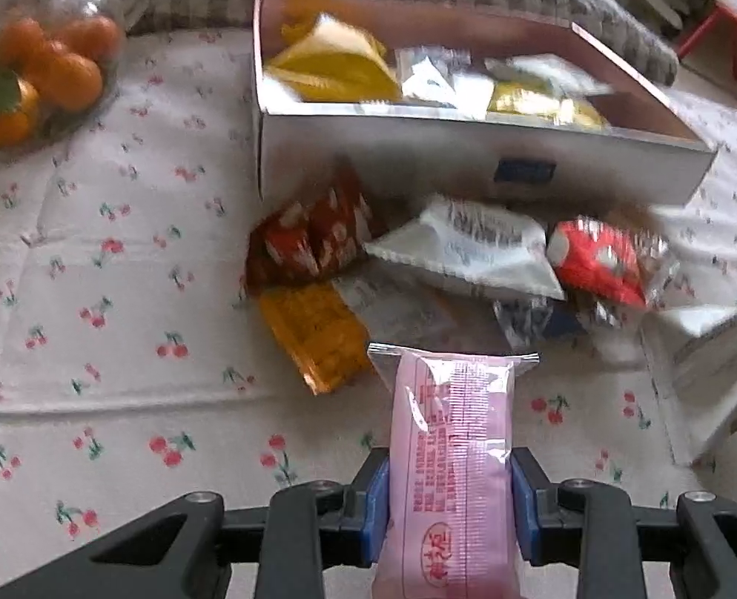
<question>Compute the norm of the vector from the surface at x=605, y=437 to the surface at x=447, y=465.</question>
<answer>about 11.1 centimetres</answer>
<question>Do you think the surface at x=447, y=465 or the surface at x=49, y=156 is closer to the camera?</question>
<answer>the surface at x=447, y=465</answer>
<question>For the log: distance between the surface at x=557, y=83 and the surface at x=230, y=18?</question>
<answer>about 25.2 centimetres</answer>
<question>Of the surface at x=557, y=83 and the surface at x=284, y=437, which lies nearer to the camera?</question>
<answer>the surface at x=284, y=437</answer>
